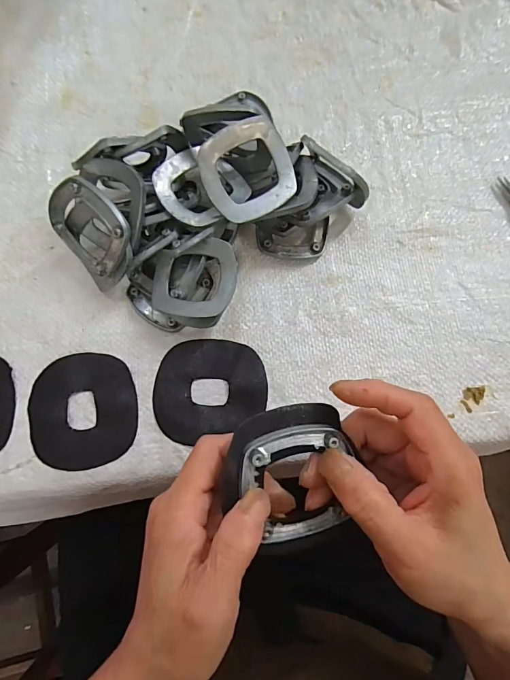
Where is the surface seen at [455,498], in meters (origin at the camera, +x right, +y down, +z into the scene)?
(0.088, 0.069, 0.170)

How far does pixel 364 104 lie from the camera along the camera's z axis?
1.105ft

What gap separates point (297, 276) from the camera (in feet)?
0.999

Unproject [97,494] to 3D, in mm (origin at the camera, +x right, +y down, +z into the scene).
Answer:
(-114, 111, 279)

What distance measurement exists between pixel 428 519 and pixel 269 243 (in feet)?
0.693

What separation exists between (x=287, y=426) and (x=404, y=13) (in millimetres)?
399

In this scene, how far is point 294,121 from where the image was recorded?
0.334m

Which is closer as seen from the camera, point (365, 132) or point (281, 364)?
point (281, 364)

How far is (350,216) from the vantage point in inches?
12.35

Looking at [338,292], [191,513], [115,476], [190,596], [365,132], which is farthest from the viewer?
[365,132]

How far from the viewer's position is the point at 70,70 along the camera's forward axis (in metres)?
0.337

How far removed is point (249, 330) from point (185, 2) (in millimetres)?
320

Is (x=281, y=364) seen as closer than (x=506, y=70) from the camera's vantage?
Yes

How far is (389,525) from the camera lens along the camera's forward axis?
170mm

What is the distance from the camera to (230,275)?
0.267 meters

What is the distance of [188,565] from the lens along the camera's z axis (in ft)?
0.567

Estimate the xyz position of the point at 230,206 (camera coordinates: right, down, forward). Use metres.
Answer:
(-0.017, -0.090, 0.259)

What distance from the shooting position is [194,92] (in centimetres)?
34.1

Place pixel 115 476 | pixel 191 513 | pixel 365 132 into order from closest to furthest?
pixel 191 513, pixel 115 476, pixel 365 132

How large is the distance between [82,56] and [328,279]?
0.970 feet

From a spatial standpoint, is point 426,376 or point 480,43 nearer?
point 426,376

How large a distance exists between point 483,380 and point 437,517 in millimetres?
151

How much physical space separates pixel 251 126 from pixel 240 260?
95 millimetres
